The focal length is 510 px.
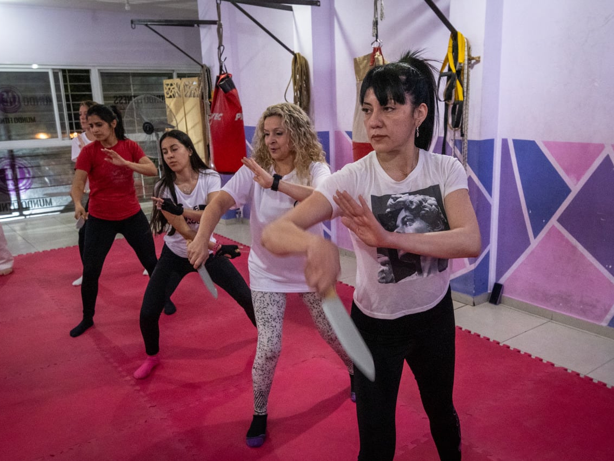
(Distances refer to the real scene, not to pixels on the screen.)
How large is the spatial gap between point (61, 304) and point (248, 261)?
269cm

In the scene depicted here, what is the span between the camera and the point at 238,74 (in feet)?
21.8

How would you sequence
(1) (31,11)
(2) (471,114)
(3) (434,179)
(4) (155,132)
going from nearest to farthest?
(3) (434,179)
(2) (471,114)
(4) (155,132)
(1) (31,11)

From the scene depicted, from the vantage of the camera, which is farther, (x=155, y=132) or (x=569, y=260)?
(x=155, y=132)

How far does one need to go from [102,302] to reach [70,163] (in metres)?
5.39

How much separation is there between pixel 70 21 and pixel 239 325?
22.8 ft

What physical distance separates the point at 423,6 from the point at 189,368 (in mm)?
3219

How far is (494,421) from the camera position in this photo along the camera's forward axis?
2412 mm

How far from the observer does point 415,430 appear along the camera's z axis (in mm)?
2383

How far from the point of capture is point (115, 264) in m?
5.48

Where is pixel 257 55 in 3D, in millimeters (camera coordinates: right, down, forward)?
(-627, -2199, 6386)

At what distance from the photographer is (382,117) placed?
1475 mm

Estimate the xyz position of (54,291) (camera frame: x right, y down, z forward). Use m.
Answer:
(-2.30, 0.55, 4.67)

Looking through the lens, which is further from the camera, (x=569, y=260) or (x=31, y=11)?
(x=31, y=11)

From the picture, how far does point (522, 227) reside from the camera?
3633 millimetres

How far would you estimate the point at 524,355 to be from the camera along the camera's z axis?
10.0 ft

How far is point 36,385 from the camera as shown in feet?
9.92

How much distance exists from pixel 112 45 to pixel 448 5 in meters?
6.68

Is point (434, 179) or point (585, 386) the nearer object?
point (434, 179)

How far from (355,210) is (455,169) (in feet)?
1.46

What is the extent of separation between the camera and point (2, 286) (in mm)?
4860

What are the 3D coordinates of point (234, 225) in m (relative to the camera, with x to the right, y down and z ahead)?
(-1.03, -0.07, 7.23)

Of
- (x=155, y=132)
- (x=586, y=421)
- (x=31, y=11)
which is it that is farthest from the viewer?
(x=31, y=11)
